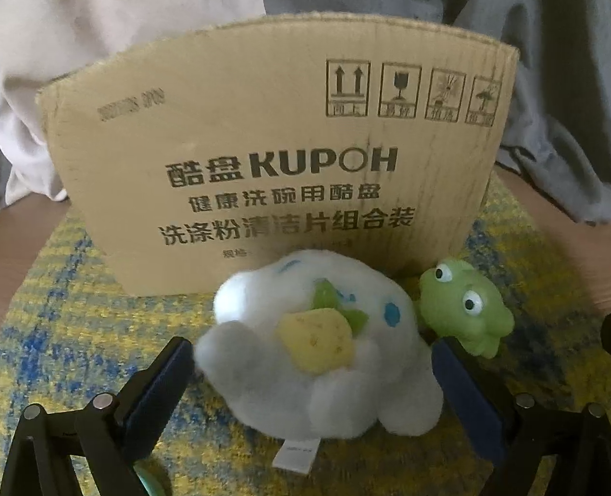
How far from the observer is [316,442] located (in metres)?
0.101

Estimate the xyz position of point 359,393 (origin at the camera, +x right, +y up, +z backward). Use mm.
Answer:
(18, -49, -90)

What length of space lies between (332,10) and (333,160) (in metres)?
0.297

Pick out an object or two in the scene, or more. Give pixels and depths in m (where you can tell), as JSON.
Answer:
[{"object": "corrugated cardboard box", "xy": [277, 159], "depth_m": 0.123}, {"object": "green frog toy", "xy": [466, 313], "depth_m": 0.104}, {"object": "nubbly yellow-and-blue woven mat", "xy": [66, 313], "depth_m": 0.175}, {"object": "white plush toy", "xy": [317, 353], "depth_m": 0.094}, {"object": "teal ring", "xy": [153, 489]}]

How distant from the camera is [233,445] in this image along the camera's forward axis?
119mm

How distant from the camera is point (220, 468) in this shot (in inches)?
4.30

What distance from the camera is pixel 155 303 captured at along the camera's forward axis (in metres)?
0.182

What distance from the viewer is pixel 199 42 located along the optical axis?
0.084m

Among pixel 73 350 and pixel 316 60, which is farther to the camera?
pixel 73 350

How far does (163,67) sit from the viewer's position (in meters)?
0.088

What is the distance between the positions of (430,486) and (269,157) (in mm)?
170

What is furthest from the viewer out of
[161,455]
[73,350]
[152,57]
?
[73,350]

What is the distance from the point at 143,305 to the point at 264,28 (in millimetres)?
182

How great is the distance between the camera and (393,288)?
4.89 inches

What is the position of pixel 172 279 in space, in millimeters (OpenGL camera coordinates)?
(-83, -20, -171)

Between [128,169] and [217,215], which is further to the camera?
[217,215]

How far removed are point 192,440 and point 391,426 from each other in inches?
3.89

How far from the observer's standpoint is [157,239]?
0.481ft
